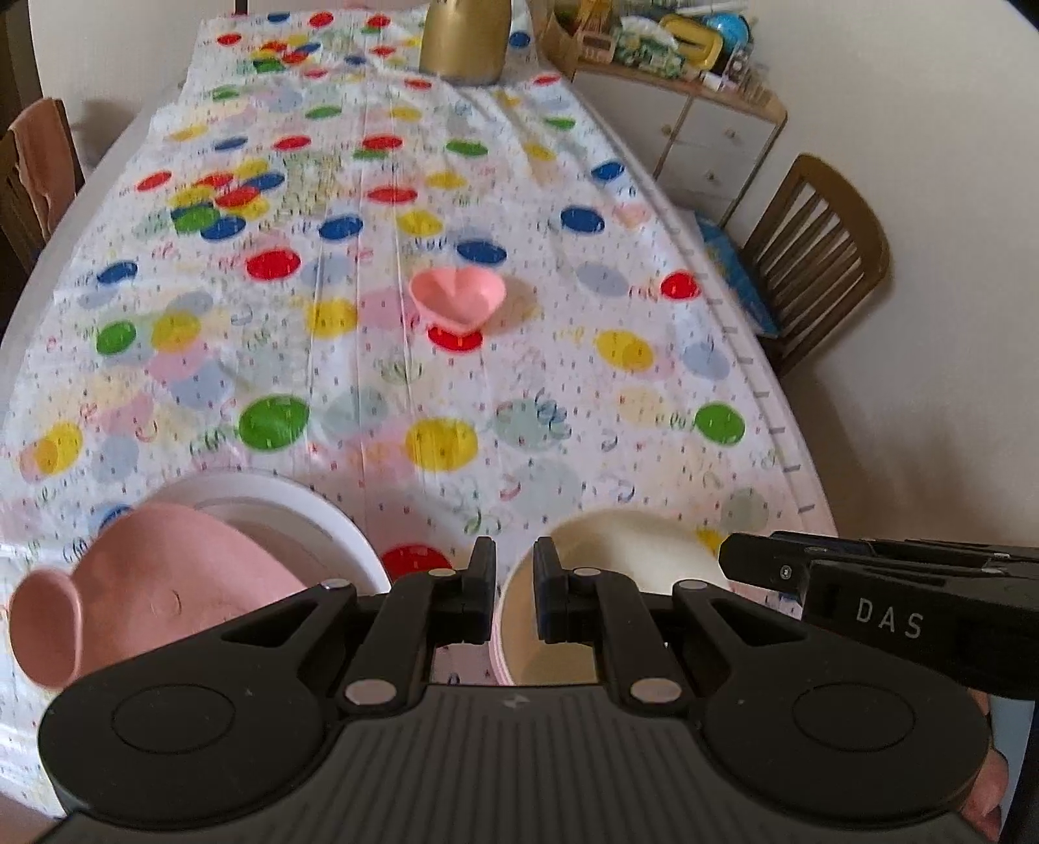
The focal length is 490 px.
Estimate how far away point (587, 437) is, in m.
0.350
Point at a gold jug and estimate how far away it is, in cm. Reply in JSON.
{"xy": [467, 33], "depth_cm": 54.9}
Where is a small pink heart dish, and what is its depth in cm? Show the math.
Location: (456, 300)
Edges: (415, 302), (504, 298)
Span in pixels = sqrt((504 - 415)^2 + (302 - 298)^2) = 89 px
Actual span ≈ 7.2 cm
Distance = focal length * actual span / span in pixels = 490 * 7.2 / 89 = 39.6 cm
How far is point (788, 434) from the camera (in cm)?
39.5
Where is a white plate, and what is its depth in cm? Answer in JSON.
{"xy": [279, 514], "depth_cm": 25.4}
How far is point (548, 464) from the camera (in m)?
0.333
